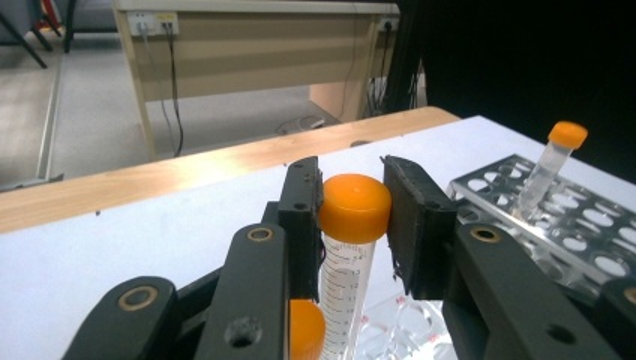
depth from camera for the surface at (414, 122)

Roughly 0.59m from the viewpoint.

Which is nearer to us in this shot, the surface at (15, 297) or the surface at (113, 117)?

That would be the surface at (15, 297).

Estimate how far from the lens the surface at (104, 275) is.

It's roughly 0.25m from the lens.

So how far is the surface at (414, 122) from the surface at (224, 111)?

approx 1.76m

Does the camera see the surface at (303, 92) from a shorter distance than the surface at (221, 48)? True or false?

False

What's the distance to the surface at (224, 111) from the camera position?

It's about 2.13m away.

How far is it from the surface at (113, 117) over to the surface at (104, 275)?

Roughly 2.12m.

I'd like to know the distance between the surface at (15, 297) and the surface at (221, 48).

roughly 1.34m

